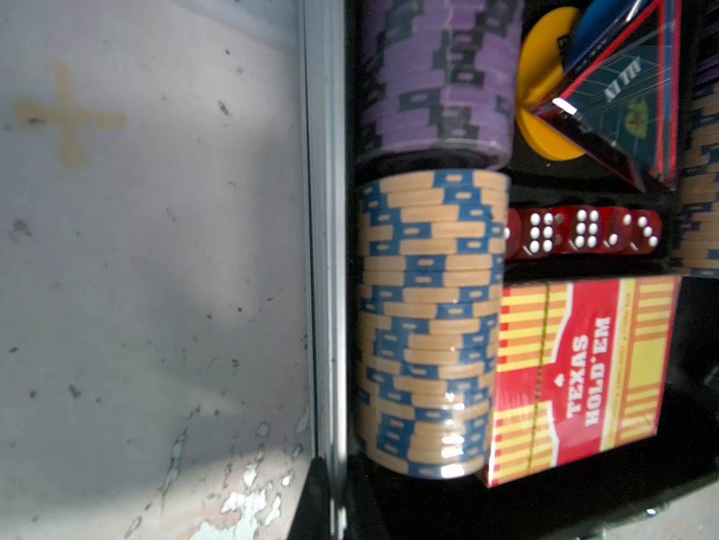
* **the spot at pixel <169, 52> camera range:** 7.9 cm
* **point-to-point distance the spot at pixel <34, 17>–the spot at pixel <169, 52>:** 2.9 cm
* **the spot at pixel <205, 305> z distance from camera:** 8.9 cm
